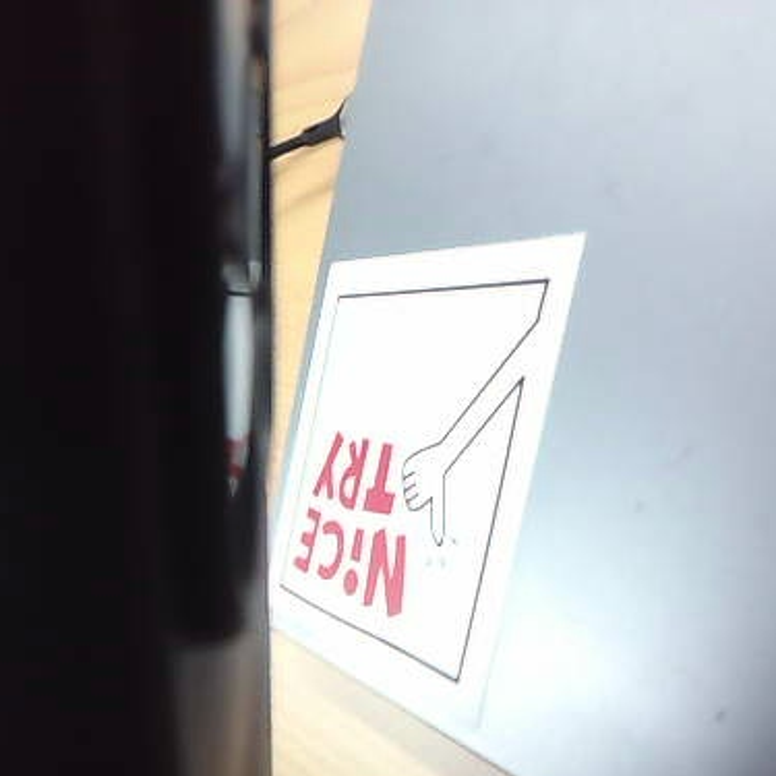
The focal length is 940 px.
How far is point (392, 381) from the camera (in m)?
0.214
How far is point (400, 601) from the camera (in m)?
0.200
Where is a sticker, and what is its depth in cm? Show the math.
Position in the image: (439, 342)
Edge pixels: (363, 680), (458, 249)
Apparent size = √((458 - 363)² + (680 - 249)²) = 441 px
Real size ≈ 9.5 cm
Depth = focal length · real size / apparent size = 940 · 9.5 / 441 = 20.2 cm
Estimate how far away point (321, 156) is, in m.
0.308
